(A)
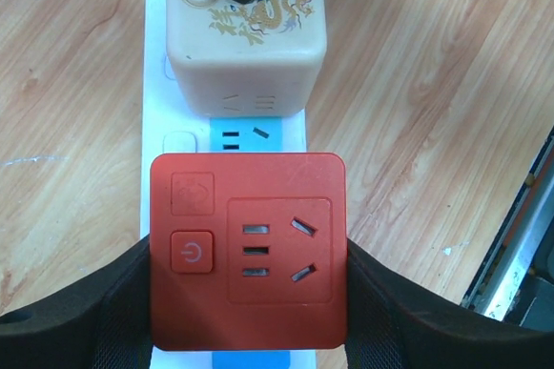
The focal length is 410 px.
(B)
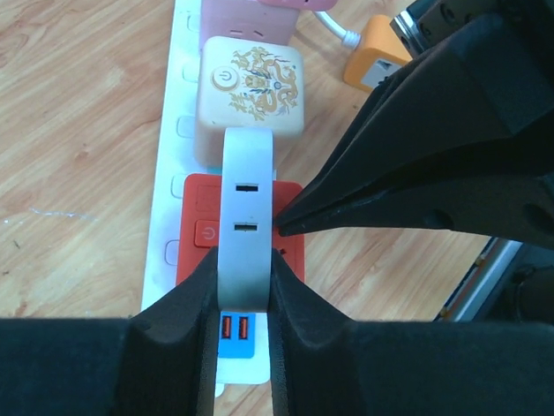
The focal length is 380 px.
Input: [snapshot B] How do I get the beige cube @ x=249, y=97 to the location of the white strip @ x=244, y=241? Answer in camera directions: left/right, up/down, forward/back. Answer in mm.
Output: left: 2 mm, down: 67 mm, back: 79 mm
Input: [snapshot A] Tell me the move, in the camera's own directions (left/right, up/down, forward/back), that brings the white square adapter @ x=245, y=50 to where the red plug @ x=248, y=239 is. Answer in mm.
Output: right: 1 mm, down: 62 mm, back: 17 mm
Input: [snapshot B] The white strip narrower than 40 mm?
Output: yes
